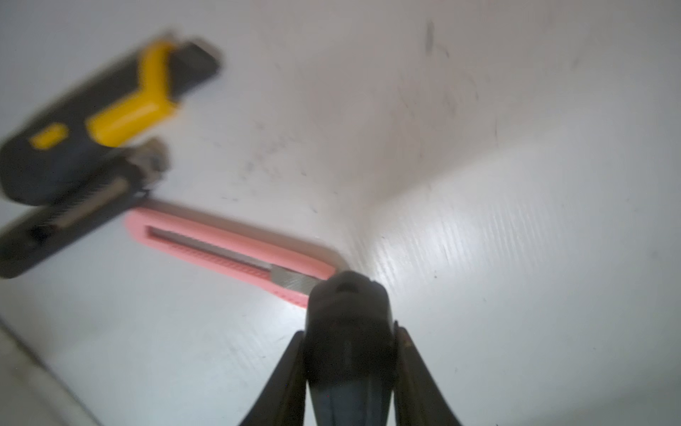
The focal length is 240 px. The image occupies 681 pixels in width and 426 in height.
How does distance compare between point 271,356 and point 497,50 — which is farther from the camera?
point 271,356

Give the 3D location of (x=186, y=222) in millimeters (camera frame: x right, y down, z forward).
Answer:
(-104, 7, 160)

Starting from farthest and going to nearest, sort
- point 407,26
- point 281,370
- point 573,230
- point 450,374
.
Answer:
point 450,374 → point 573,230 → point 407,26 → point 281,370

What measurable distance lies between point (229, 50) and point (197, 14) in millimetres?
23

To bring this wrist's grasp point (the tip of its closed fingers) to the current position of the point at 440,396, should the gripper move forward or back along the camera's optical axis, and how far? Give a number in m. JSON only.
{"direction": "back", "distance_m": 0.029}

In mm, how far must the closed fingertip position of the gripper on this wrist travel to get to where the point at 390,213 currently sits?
80

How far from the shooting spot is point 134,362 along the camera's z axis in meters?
0.199

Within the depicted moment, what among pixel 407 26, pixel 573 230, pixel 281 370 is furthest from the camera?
pixel 573 230

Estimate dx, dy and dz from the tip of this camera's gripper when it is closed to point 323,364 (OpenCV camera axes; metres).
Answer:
(-0.007, -0.004, -0.018)

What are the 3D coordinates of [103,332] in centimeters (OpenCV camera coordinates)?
(-19.2, 9.2, 19.2)

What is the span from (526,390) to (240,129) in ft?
0.870

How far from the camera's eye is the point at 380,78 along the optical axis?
5.16 inches

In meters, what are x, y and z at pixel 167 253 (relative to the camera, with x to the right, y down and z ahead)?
(-0.123, 0.028, 0.168)

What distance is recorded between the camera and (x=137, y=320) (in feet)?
0.611

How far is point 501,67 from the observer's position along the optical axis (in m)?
0.126

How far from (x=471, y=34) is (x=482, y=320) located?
0.540 ft

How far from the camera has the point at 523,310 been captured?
161mm

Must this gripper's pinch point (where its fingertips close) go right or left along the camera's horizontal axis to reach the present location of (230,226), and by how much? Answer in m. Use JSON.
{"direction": "left", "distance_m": 0.075}

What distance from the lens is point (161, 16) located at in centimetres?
13.1

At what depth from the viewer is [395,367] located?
0.082 m

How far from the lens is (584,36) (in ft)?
0.394

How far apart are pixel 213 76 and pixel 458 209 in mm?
159

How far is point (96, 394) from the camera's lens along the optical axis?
212mm

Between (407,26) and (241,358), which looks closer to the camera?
(407,26)

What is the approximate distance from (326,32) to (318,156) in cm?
6.0

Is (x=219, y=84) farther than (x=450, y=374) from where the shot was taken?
No

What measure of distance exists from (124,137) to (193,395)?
199 mm
